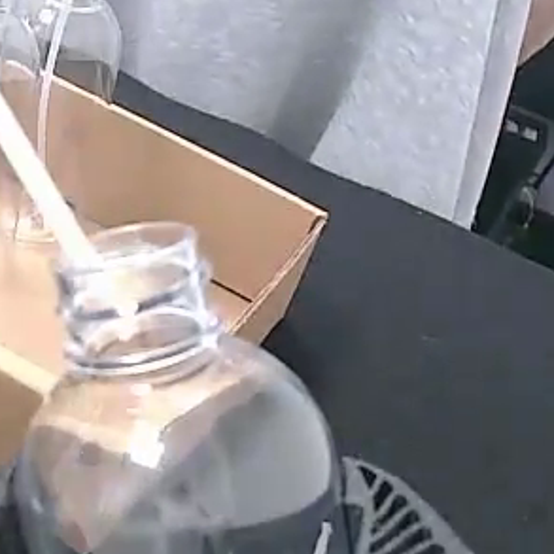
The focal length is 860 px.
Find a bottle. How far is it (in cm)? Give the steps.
Position in the image: (178, 475)
Edge pixels: (28, 540), (339, 497)
Apparent span = sqrt((339 - 28)^2 + (540 - 497)^2) = 314 px
Actual span: about 4.1 cm
Distance = focal length * actual span / apparent span = 860 * 4.1 / 314 = 11.2 cm
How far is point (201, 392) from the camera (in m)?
0.108
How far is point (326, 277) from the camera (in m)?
0.355
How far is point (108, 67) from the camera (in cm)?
31.3
